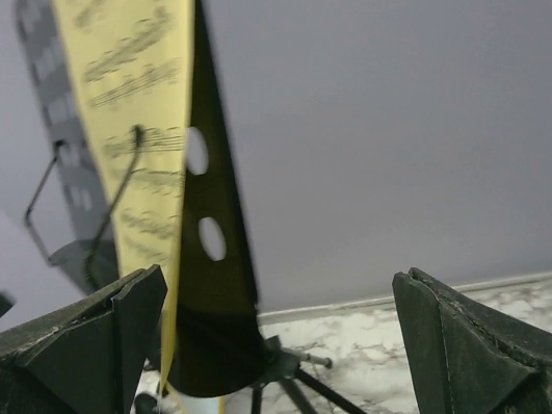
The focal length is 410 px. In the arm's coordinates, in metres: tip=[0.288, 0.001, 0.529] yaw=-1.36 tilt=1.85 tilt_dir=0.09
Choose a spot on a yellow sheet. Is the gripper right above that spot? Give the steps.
Yellow sheet: at (132, 105)
Spot straight below the gripper: below the image
Offset right in the image ≈ -0.066 m
Offset up in the image ≈ 0.109 m
Image right, in the arm's axes = (cos(yaw), sin(yaw)) = (cos(-1.36), sin(-1.36)) = (0.209, -0.978)
Image up, in the arm's axes = (-sin(yaw), cos(yaw)) = (0.978, 0.209)
Move = offset right × image right + offset up × image up = -0.066 × (0.209, -0.978) + 0.109 × (0.978, 0.209) = (0.093, 0.087) m
New position = tip + move = (0.288, 0.001) + (0.093, 0.087) = (0.381, 0.088) m
Length of the move = √(0.093² + 0.087²) = 0.127 m
Lined up (within 0.02 m)? 0.127 ≥ 0.02, so no
